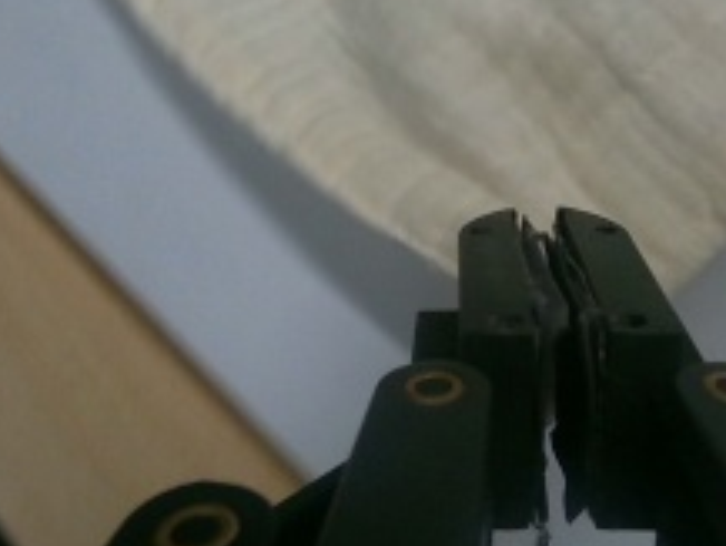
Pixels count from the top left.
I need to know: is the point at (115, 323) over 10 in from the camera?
no
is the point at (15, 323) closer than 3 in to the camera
no
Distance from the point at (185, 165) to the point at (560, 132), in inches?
3.4 in
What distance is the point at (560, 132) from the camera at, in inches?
5.9 in
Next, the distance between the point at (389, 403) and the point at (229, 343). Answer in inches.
3.8 in
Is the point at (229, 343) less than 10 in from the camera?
yes
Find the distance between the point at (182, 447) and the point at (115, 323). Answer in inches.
1.3 in
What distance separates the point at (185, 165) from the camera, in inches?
7.0 in
